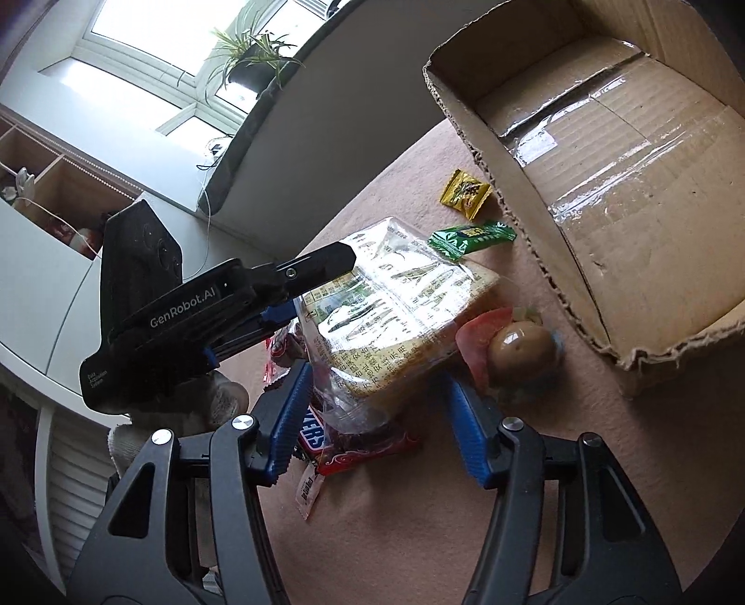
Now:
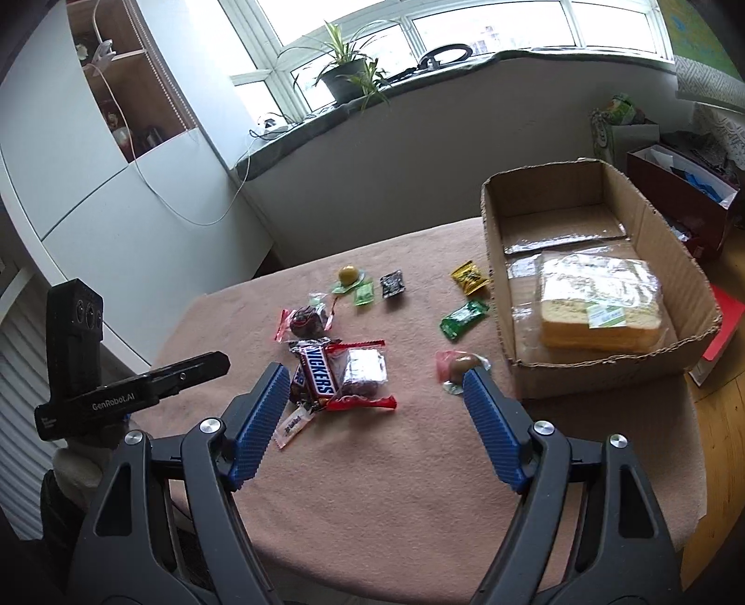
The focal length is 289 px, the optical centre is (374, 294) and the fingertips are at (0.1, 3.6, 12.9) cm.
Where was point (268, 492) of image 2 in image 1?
[311, 570]
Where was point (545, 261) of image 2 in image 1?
[560, 122]
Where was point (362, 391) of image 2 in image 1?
[359, 444]
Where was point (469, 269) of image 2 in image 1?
[460, 182]
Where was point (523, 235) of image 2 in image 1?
[513, 106]
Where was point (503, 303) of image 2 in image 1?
[528, 207]
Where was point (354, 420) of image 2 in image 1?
[370, 475]
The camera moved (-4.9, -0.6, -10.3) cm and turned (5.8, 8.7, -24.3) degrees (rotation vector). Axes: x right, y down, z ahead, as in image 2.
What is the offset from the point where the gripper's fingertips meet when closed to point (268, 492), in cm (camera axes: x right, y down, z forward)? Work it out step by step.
Match in image 1: (311, 570)
Lens distortion: too large to triangulate
Depth ≈ 19.9 cm
Right of the camera ≈ -9.4 cm
Down from the camera ≈ 17.7 cm
From the fingertips = (right, down, depth) − fingertips = (-9.4, 17.7, 19.9) − (0.1, 3.6, 12.9) = (-9.5, 14.1, 7.0) cm
If I closed now, would that point be between the fingertips? no
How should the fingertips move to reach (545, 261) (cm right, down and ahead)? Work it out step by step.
Match in image 1: (560, 122)
Lens distortion: too large to triangulate
Depth ≈ 20.8 cm
Right of the camera ≈ 14.2 cm
Down from the camera ≈ -2.7 cm
From the fingertips = (right, down, depth) − fingertips = (14.2, -2.7, 20.8) − (0.1, 3.6, 12.9) = (14.1, -6.3, 7.9) cm
If I closed now, would that point be between the fingertips? no
